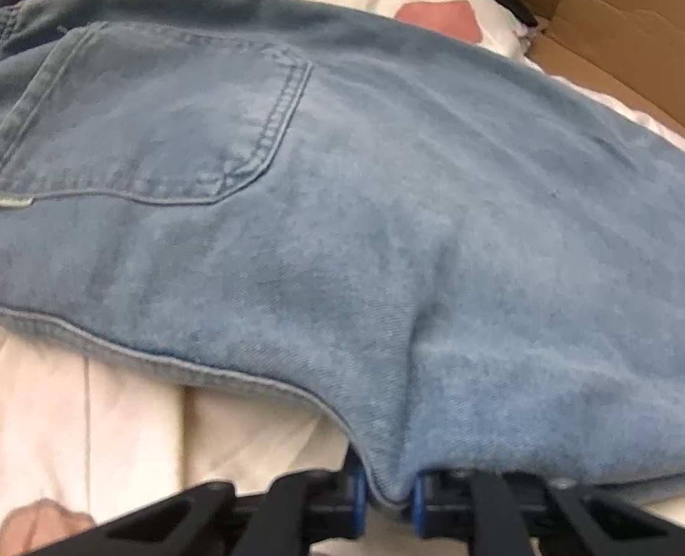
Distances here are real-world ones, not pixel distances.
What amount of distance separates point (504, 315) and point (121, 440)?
0.536ft

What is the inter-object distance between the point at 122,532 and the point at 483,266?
7.05 inches

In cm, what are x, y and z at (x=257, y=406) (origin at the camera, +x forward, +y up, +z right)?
(16.8, -4.7, -3.2)

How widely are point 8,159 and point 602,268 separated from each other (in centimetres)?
31.7

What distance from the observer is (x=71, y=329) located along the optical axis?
0.505ft

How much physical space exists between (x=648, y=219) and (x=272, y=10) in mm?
284

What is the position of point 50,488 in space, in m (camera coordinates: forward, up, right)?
(0.138, -0.074, -0.113)

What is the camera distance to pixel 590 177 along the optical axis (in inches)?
10.84

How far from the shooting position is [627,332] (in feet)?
0.67

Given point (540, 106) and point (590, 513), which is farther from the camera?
point (540, 106)

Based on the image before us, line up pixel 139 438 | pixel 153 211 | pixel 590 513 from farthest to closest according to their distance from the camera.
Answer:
pixel 153 211 → pixel 139 438 → pixel 590 513

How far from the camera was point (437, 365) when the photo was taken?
0.507ft

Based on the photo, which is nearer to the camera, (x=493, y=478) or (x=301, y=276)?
(x=493, y=478)

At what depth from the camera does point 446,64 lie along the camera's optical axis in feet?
0.98

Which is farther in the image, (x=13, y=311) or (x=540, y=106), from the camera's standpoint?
(x=540, y=106)

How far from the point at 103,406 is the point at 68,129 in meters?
0.15

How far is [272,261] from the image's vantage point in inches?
6.74

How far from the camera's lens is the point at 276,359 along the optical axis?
5.88 inches

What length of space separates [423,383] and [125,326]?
107 millimetres

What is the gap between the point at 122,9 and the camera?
0.24 metres

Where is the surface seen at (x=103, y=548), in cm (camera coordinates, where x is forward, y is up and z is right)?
(6.1, -4.3, -4.2)

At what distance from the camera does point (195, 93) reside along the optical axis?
0.760 ft

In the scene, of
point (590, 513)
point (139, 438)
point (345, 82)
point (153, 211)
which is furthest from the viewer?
point (345, 82)
